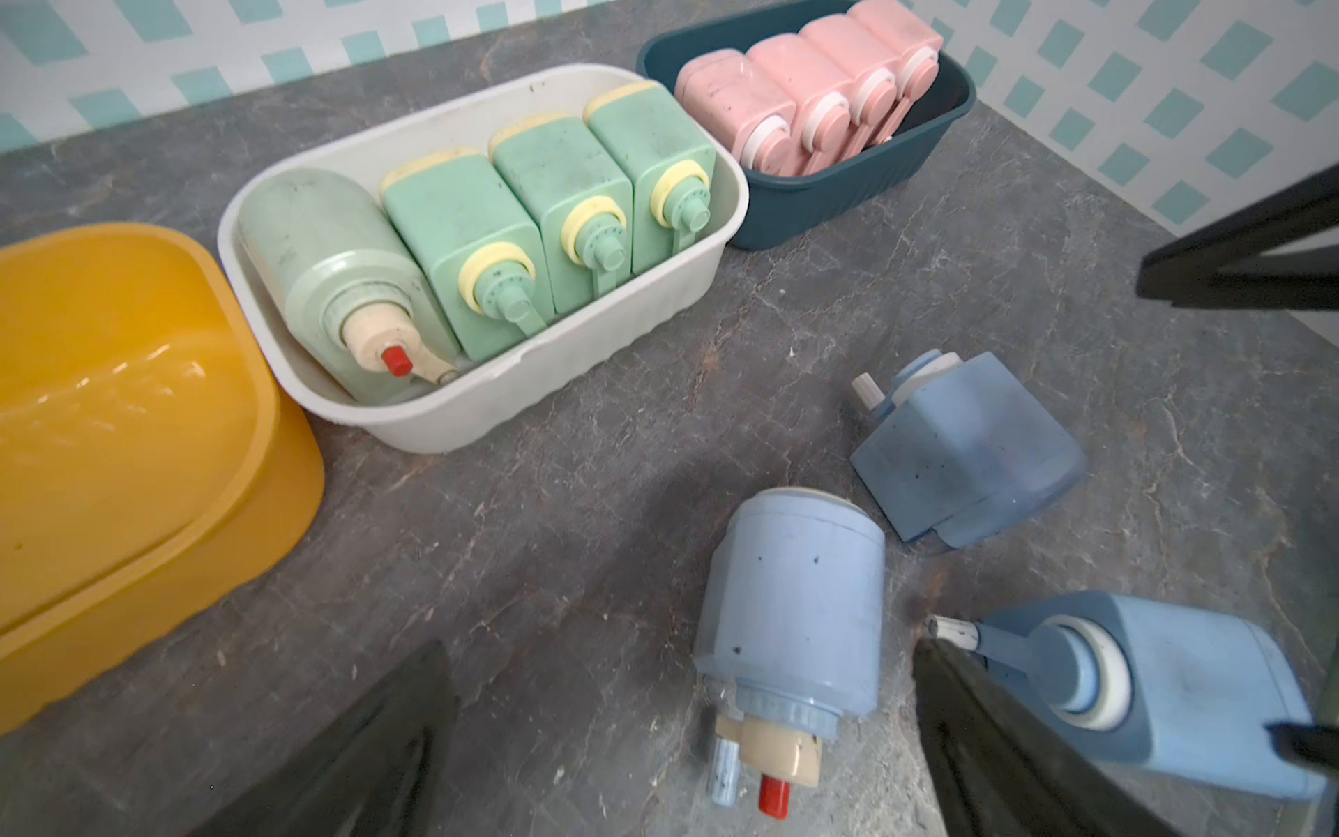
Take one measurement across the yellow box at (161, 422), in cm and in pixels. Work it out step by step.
Real span ≈ 16.1 cm
Endpoints: (161, 228), (161, 635)
Span in pixels = 635 - 228 = 407 px
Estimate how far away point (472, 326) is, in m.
0.236
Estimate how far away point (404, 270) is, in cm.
20.0
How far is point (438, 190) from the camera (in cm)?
21.6
